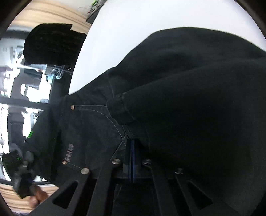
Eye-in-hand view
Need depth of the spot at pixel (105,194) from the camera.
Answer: 1.8 in
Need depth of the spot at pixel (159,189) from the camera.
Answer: 2.0 in
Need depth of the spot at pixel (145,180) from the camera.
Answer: 2.7 in
